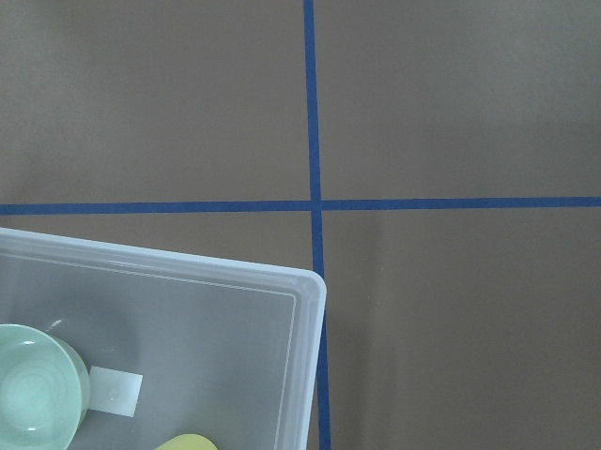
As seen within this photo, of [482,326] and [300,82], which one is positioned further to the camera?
[300,82]

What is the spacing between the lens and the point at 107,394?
1.222 ft

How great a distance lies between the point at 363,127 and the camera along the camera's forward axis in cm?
42.4

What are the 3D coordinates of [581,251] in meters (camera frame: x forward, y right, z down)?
(0.412, 0.266, 0.023)

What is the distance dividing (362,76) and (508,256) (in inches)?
8.76

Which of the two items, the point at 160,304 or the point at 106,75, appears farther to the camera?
the point at 106,75

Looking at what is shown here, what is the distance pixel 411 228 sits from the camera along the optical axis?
0.409m

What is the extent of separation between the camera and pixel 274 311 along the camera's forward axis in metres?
0.390

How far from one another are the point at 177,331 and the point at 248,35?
0.294m

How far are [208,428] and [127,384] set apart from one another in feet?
0.261

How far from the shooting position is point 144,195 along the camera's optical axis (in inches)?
15.88

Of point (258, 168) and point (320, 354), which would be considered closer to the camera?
point (320, 354)

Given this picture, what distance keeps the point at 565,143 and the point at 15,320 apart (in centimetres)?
53.8

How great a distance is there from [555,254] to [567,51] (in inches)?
8.40

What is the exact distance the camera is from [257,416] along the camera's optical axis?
374 mm

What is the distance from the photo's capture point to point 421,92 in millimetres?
432

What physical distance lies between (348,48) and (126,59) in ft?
0.718

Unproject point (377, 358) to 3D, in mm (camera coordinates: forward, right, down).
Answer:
(387, 68, 116)

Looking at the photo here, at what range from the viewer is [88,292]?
386 millimetres

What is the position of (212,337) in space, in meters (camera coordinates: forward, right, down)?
(0.384, -0.078, 0.096)

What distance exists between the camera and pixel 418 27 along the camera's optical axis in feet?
1.457
